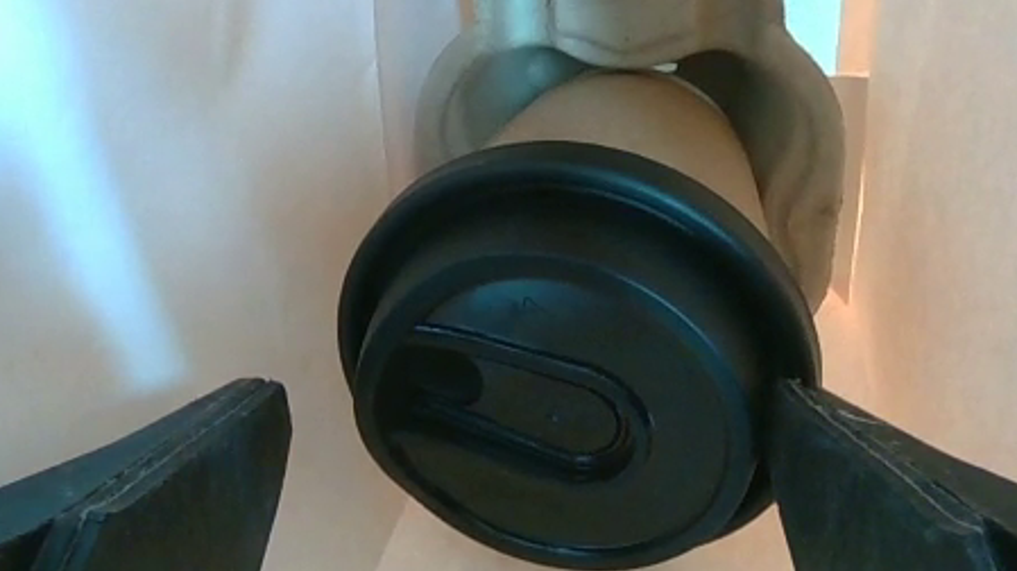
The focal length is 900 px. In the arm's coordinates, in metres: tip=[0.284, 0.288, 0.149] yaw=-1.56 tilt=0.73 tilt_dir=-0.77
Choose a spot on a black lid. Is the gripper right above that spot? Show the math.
Black lid: pixel (569, 329)
Spot straight below the gripper: (510, 358)
Error right in the image ≈ 0.004 m
Error up in the image ≈ 0.009 m
Image right, in the arm's axes = (cos(yaw), sin(yaw)) = (cos(-1.56), sin(-1.56)) = (0.011, -1.000)
Image up, in the arm's axes = (-sin(yaw), cos(yaw)) = (1.000, 0.011)
Move = error right × image right + error up × image up = 0.004 × (0.011, -1.000) + 0.009 × (1.000, 0.011) = (0.009, -0.004) m
Goal = tip + move = (0.284, 0.288) + (0.009, -0.004) = (0.293, 0.284) m
Distance to move = √(0.009² + (-0.004)²) = 0.010 m
Lined up (within 0.02 m)? 0.010 < 0.02, so yes
